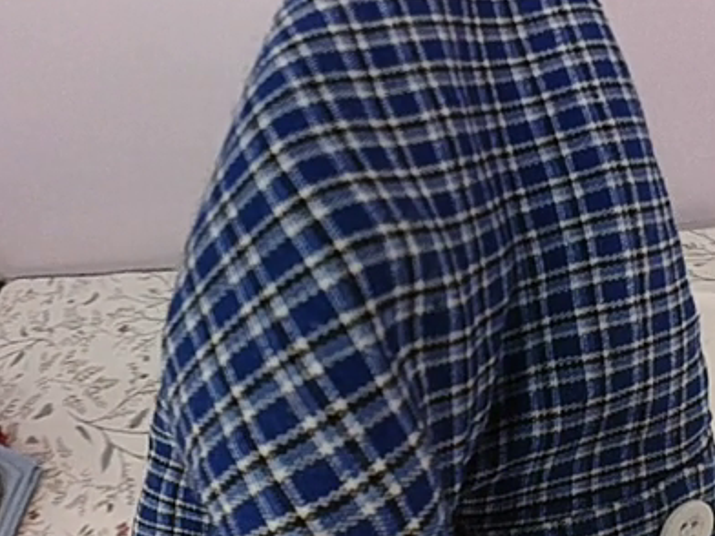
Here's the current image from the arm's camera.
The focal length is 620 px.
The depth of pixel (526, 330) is 0.085 m.
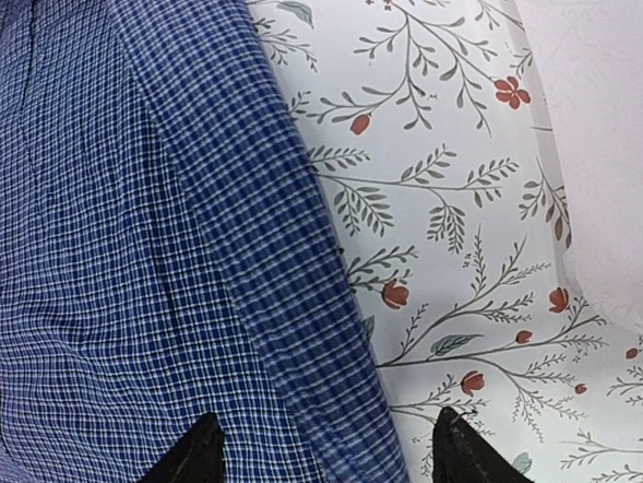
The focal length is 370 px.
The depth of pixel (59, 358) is 0.175 m.
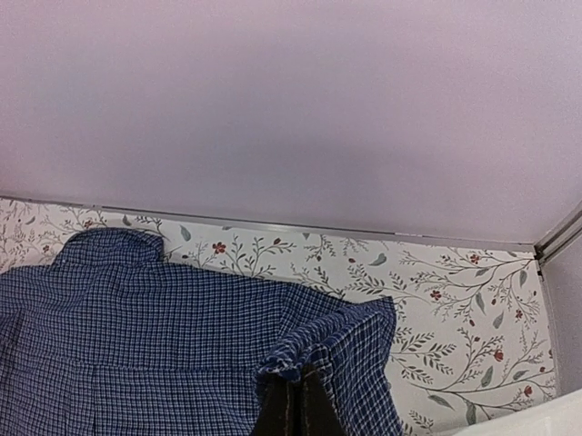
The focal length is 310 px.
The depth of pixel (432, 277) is 0.387 m.
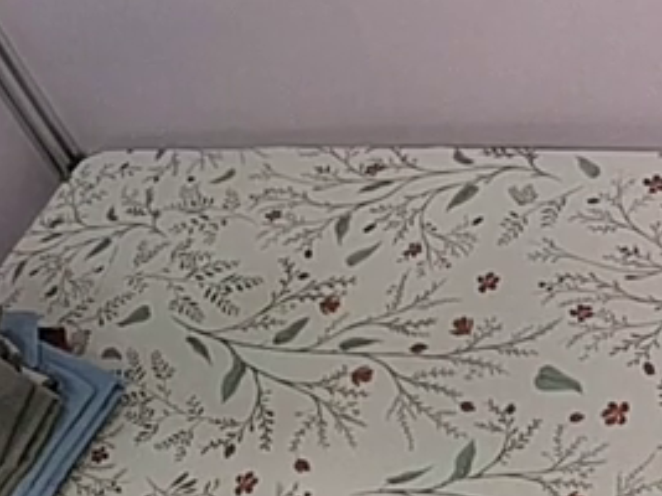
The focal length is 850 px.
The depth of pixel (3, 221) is 0.887 m.
